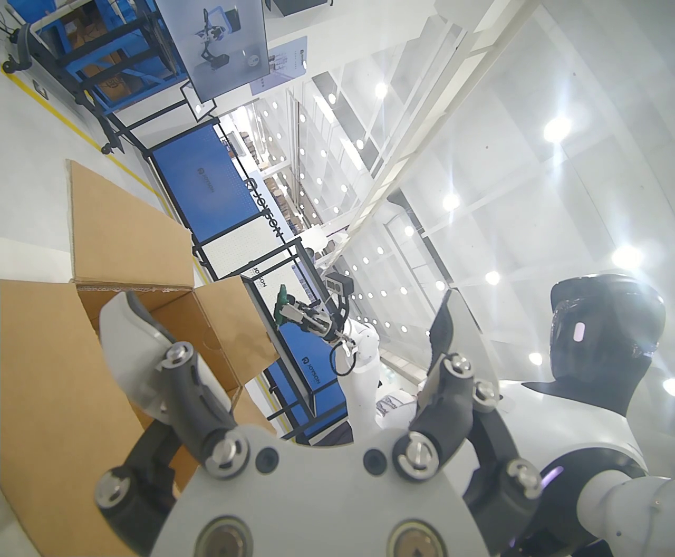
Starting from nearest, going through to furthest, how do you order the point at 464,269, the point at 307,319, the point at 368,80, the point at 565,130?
the point at 307,319, the point at 565,130, the point at 368,80, the point at 464,269

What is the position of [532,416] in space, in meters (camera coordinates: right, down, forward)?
(0.351, 0.224, 0.399)

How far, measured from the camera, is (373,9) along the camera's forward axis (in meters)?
2.980

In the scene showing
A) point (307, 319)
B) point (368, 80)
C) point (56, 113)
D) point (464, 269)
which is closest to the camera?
point (307, 319)

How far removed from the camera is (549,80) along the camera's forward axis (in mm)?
3470

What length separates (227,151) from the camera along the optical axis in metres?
3.298

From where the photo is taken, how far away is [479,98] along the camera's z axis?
4.032 meters

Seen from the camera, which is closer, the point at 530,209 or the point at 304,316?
the point at 304,316

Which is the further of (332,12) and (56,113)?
(332,12)

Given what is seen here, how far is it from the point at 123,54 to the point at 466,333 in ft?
11.095

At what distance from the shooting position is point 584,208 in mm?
3611

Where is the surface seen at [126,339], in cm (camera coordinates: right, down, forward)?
(-6.6, 1.9, 8.2)

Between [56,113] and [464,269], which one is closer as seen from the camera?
[56,113]

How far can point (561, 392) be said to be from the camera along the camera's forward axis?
0.434 metres

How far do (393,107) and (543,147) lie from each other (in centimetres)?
251.4

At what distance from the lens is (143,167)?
292.3 centimetres

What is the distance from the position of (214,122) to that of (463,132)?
4.098m

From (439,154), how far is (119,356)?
5.847m

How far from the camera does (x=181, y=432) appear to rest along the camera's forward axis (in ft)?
0.222

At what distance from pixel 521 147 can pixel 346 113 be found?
10.582ft

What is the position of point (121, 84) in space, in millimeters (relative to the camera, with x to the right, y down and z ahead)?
(-1991, -1962, 2292)

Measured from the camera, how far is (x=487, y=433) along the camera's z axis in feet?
0.238

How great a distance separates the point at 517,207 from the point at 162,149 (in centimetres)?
541.3
